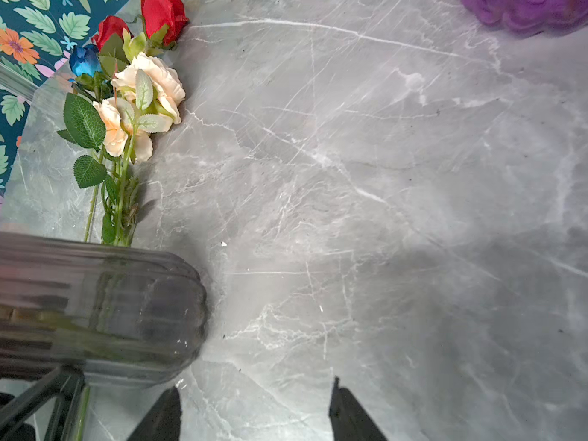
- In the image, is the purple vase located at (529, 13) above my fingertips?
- Yes.
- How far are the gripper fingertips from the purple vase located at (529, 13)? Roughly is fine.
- Roughly 23 cm.
